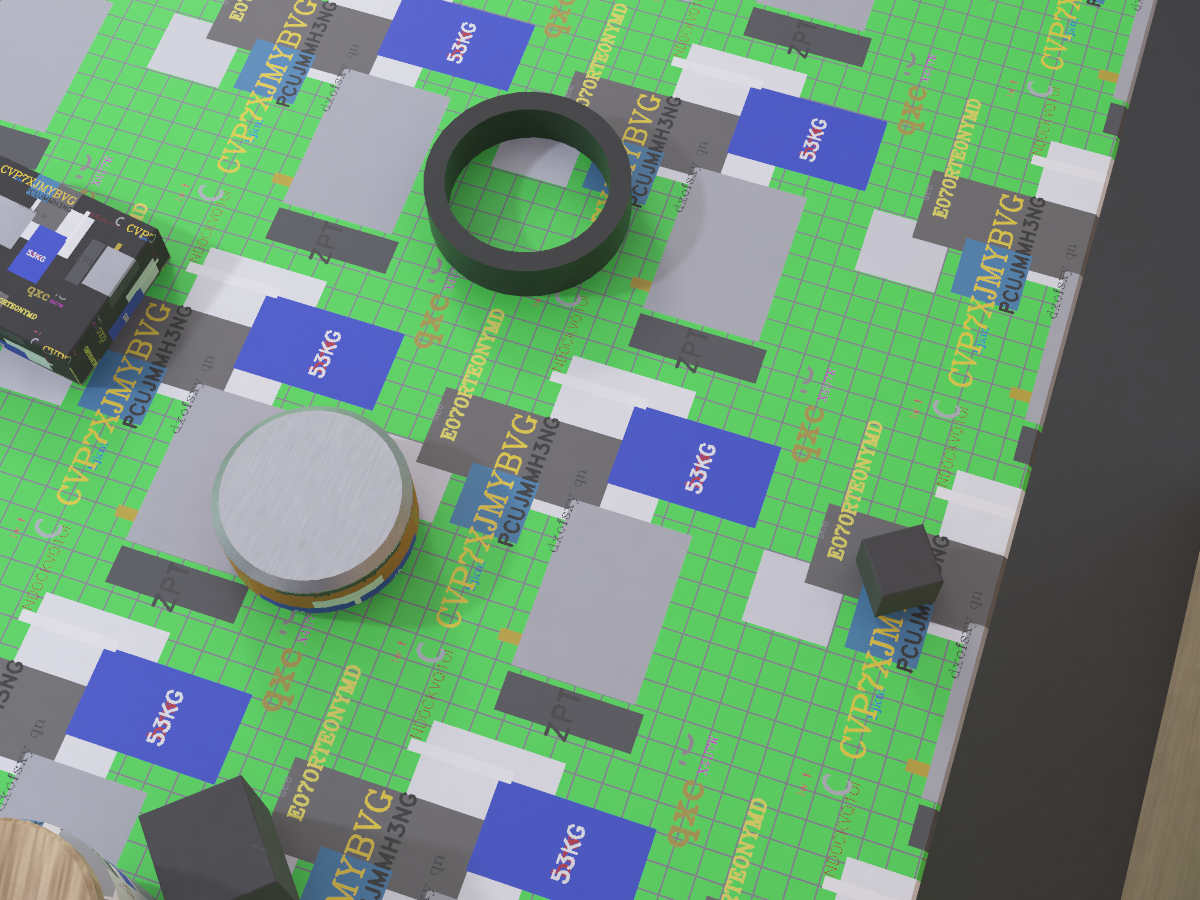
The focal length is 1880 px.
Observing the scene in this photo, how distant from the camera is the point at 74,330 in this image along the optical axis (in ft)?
2.72

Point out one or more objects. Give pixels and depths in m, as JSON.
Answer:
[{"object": "cube", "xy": [899, 570], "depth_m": 0.780}]

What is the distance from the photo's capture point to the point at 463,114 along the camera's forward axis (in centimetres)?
87.5

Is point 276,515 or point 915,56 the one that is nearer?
point 276,515

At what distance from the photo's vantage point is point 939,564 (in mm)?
809

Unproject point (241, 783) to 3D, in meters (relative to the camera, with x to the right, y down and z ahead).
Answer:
(-0.136, 0.126, 0.713)

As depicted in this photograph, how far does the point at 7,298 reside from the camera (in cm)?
83.5

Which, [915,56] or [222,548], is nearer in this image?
[222,548]

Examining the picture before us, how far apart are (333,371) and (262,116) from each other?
143mm

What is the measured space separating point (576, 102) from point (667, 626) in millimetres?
252

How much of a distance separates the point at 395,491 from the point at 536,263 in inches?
5.05

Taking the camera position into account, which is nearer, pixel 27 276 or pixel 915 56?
pixel 27 276

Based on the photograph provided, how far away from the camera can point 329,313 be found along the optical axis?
33.91 inches

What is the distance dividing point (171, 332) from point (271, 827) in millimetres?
239

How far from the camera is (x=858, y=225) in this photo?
0.88 metres

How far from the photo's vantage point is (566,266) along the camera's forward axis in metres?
0.84

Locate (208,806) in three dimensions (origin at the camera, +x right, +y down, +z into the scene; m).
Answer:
(-0.148, 0.134, 0.709)

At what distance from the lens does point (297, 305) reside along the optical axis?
2.832ft
